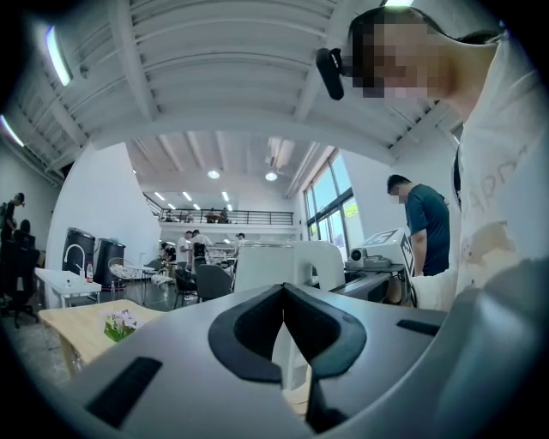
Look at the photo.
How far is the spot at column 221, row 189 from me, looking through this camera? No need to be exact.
roughly 6.7 m
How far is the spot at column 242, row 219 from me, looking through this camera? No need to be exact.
roughly 6.8 m
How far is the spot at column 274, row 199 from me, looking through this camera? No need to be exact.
roughly 7.4 m
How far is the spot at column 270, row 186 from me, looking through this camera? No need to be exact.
roughly 7.4 m
